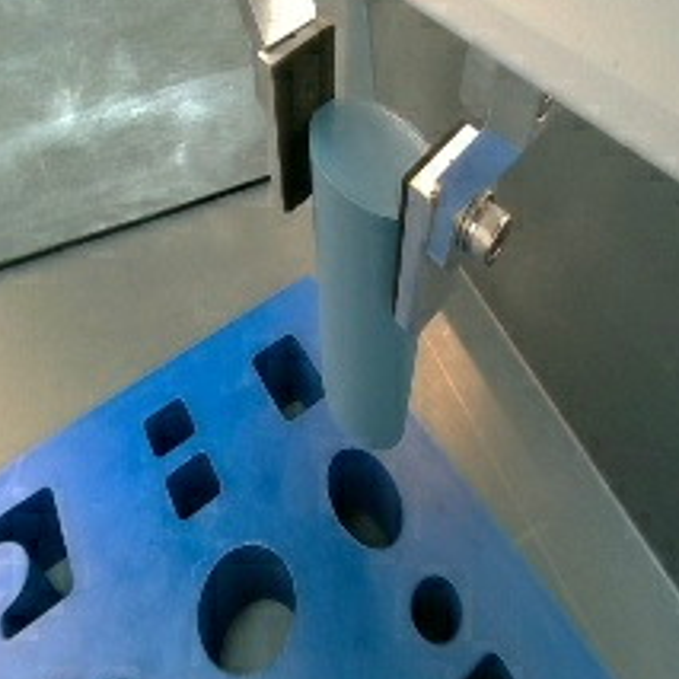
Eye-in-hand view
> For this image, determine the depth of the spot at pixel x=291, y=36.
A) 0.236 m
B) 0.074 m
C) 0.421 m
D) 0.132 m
D
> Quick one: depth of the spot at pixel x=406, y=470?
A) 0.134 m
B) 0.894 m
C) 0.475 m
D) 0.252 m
D
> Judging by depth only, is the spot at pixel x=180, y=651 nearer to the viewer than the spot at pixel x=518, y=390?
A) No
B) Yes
B
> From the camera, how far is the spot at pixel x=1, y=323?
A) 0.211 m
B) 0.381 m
B
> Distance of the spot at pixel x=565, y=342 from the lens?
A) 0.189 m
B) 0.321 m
B
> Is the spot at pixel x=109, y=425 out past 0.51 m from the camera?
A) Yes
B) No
B
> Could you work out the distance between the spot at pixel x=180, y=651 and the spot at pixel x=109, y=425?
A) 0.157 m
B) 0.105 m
B
